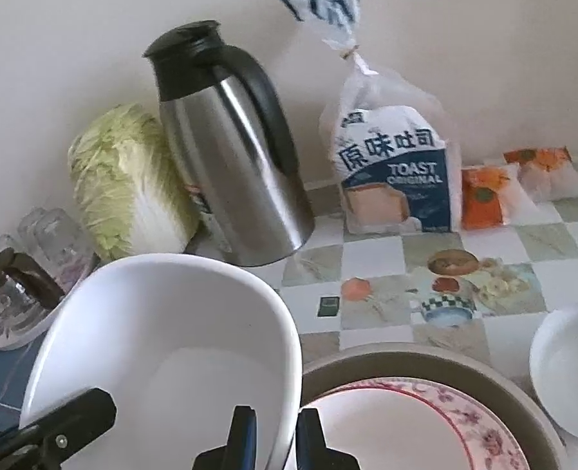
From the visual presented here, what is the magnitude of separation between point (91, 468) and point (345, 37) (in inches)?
16.60

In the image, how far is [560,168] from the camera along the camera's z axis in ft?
1.297

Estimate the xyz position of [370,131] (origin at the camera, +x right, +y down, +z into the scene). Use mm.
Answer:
(77, -100, 362)

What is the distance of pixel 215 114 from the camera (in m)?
0.373

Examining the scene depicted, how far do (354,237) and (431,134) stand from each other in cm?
15.7

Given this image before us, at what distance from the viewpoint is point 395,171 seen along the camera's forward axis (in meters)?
0.378

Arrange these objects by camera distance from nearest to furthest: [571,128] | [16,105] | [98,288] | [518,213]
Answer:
[98,288] → [518,213] → [571,128] → [16,105]

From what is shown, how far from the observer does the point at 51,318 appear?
49.6 cm

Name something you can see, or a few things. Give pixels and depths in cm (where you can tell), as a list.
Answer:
- grey metal plate (546, 440): 17.5 cm
- large white bowl (186, 350): 16.7 cm
- floral plate (424, 460)

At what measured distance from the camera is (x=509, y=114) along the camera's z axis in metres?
0.462

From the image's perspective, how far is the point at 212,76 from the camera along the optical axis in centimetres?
35.6

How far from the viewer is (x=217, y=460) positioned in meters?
0.087

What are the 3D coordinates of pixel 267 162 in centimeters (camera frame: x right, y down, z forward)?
(-2.2, -7.6, 40.9)

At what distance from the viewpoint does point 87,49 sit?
471 mm

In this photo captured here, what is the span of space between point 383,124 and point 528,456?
0.297m

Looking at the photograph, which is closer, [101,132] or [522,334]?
[522,334]

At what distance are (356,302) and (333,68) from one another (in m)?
0.292

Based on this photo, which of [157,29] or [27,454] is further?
[157,29]
